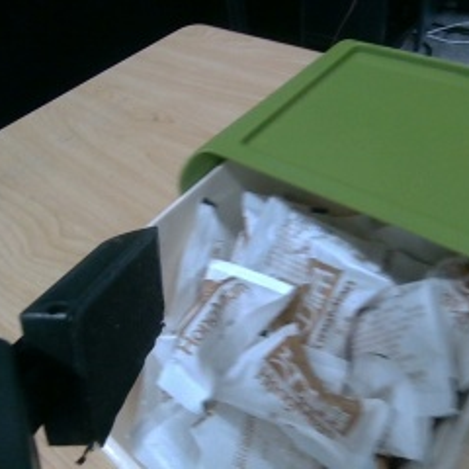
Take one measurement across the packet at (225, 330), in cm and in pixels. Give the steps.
True span ≈ 6.1 cm
Opposite edges: (188, 407), (255, 272)
Apparent span = √((255 − 188)² + (407 − 272)²) = 151 px
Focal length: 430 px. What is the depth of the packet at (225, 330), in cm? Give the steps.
Distance from the camera = focal length × true span ÷ apparent span = 430 × 6.1 ÷ 151 = 17.4 cm
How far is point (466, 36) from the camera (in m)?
1.817
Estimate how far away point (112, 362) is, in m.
0.073
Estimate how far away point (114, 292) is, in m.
0.073
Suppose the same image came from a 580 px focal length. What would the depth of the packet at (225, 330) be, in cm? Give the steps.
Distance from the camera = focal length × true span ÷ apparent span = 580 × 6.1 ÷ 151 = 23.4 cm
